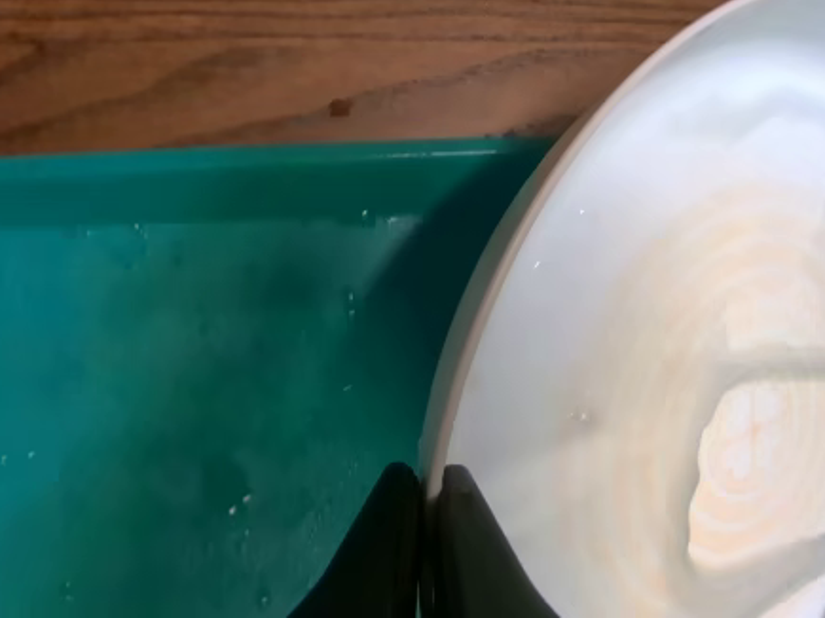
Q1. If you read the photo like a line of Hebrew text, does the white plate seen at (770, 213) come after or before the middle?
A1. before

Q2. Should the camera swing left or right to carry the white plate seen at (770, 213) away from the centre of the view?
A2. left

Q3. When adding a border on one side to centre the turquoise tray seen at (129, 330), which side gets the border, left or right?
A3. left

